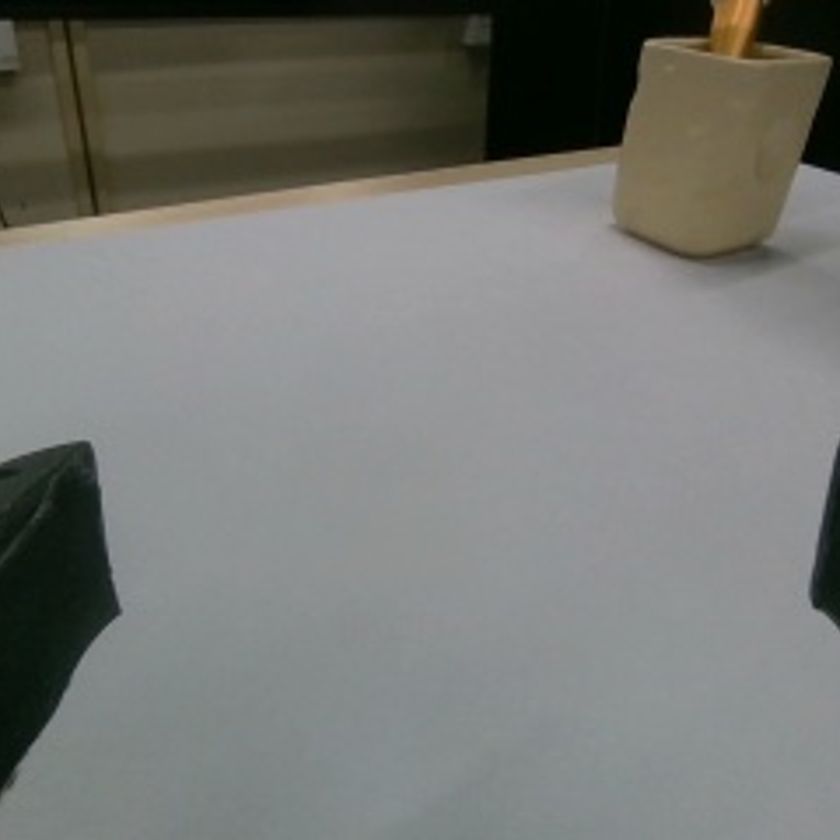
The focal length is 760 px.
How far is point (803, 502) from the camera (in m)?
0.26
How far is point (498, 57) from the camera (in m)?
1.39
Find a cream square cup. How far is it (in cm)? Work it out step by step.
Location: (722, 113)
Edges: (694, 253), (735, 61)
Size in pixels = sqrt((735 - 694)**2 + (253 - 61)**2) = 196 px
Real size ~ 10.1 cm
Depth = focal length * real size / size in pixels = 760 * 10.1 / 196 = 39.2 cm
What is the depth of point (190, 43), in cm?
141.5
